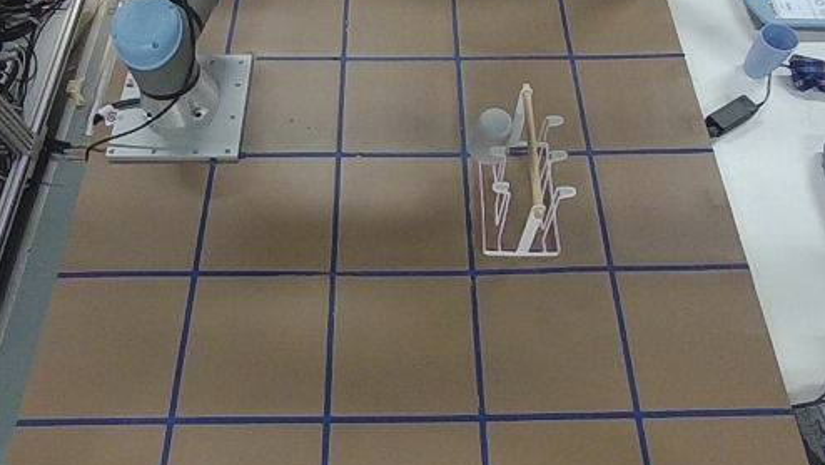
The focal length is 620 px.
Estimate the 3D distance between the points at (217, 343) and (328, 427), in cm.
22.7
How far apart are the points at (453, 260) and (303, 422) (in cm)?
35.9
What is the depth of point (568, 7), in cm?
135.9
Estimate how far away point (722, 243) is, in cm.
108.1
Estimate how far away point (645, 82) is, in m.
1.259
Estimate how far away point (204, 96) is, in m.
1.166
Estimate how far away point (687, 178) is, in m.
1.148
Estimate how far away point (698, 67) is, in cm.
137.7
